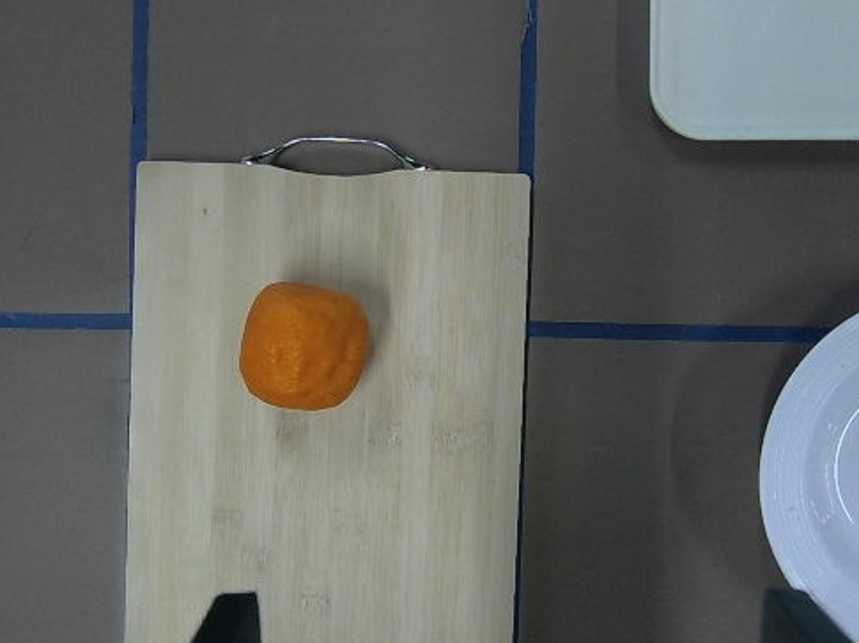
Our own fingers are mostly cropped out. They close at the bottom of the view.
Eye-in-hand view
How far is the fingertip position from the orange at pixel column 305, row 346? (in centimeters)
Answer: 29.7 cm
